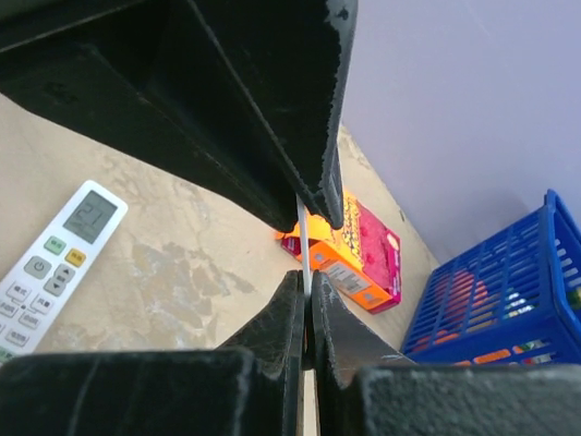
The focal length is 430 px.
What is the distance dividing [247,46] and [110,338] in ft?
0.901

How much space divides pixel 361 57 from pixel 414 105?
0.106m

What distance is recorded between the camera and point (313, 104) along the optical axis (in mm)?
75

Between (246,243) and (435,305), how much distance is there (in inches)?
10.52

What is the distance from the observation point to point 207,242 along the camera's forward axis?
38.4 centimetres

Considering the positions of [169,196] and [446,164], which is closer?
[169,196]

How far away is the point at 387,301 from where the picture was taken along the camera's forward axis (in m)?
0.479

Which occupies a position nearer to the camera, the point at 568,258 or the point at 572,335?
the point at 572,335

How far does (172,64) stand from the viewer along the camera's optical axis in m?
0.072

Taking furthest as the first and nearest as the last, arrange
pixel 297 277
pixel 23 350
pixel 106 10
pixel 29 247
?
1. pixel 29 247
2. pixel 23 350
3. pixel 297 277
4. pixel 106 10

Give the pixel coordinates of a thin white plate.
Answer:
(304, 238)

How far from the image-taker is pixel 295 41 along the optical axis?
6.3 centimetres

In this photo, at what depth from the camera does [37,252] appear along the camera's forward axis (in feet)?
0.874

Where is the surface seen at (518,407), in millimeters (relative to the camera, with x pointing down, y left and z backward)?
(14, -17, -30)

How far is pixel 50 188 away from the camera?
310mm

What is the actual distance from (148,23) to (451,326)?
1.524 ft

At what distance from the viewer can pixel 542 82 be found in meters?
0.534

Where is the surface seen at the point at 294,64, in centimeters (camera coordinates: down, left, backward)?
(-2.4, -0.1, -6.7)
